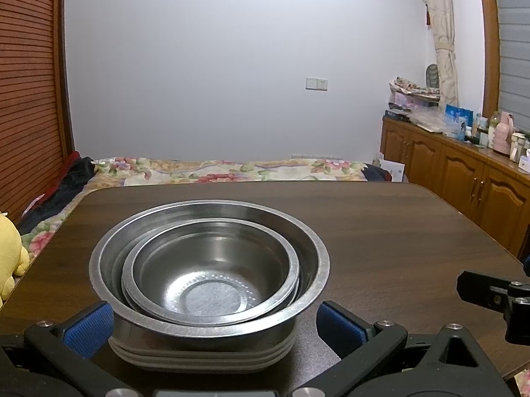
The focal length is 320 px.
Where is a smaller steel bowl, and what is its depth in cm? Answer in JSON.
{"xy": [204, 270], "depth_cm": 28.1}
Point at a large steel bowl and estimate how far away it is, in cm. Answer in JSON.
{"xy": [109, 255], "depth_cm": 23.4}
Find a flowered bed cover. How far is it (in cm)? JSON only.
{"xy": [119, 171], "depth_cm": 138.6}
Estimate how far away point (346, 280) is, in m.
0.309
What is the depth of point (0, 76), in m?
0.741
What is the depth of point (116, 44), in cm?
187.5
